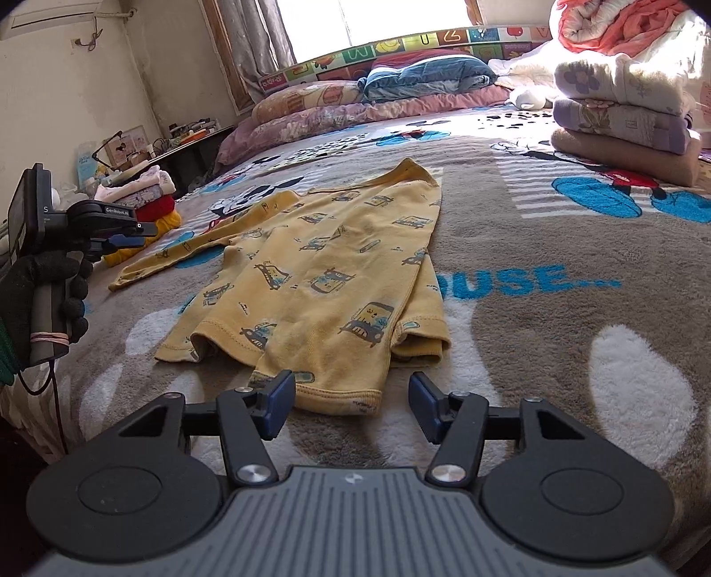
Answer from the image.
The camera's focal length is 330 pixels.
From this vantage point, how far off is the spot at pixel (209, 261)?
Around 14.8 inches.

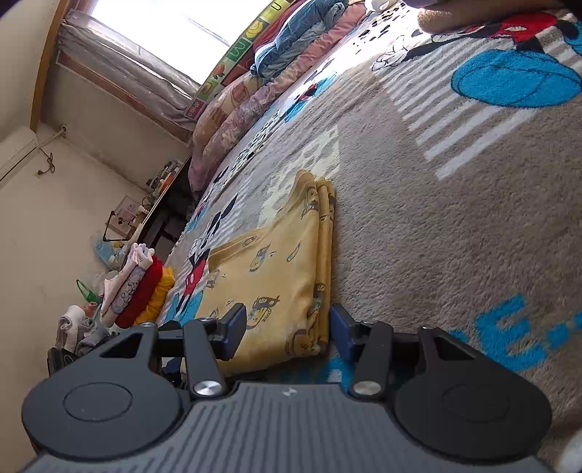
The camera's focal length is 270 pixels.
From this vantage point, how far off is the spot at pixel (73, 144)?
Around 73.9 inches.

